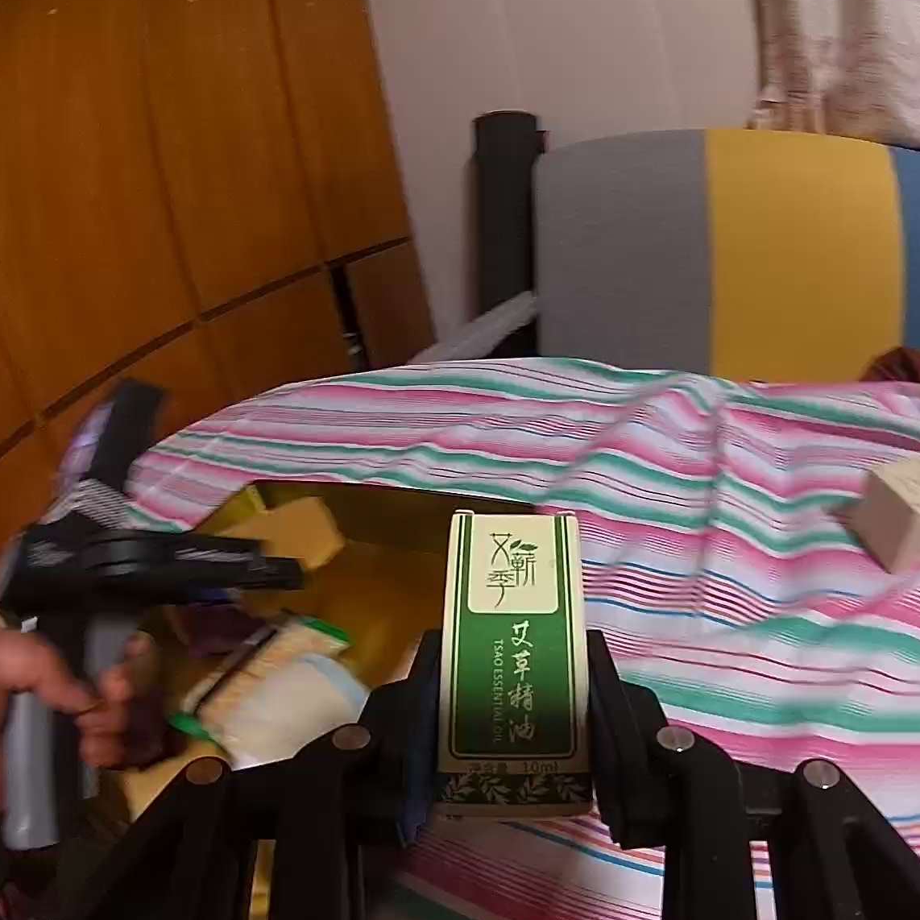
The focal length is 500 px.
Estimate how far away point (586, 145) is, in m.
0.84
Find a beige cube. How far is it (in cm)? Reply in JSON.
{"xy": [919, 507], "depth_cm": 22.1}
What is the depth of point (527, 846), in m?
0.17
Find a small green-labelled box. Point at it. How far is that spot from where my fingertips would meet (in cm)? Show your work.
Where the fingertips would meet: pixel (516, 648), depth ≈ 12.9 cm
Small green-labelled box: pixel (512, 685), depth ≈ 9.8 cm
Forward = object depth − fingertip depth = 9.8 − 12.9 = -3.1 cm
Right of the fingertips ≈ -0.1 cm
Down from the fingertips ≈ -0.1 cm
Total distance = √(forward² + right² + down²) = √((-3.1)² + (-0.1)² + (-0.1)²) = 3.1 cm
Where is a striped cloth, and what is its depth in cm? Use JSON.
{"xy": [803, 631], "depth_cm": 21.5}
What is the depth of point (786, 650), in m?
0.21
